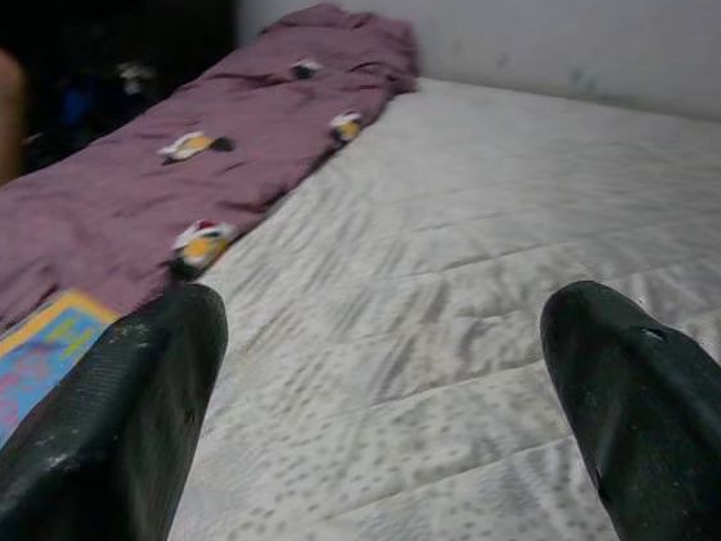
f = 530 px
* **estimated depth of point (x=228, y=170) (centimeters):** 90.4
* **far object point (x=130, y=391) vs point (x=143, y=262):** point (x=143, y=262)
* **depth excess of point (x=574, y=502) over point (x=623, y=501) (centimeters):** 37.6
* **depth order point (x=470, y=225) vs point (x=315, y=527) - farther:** point (x=470, y=225)
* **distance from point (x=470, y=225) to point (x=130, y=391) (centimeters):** 78.6
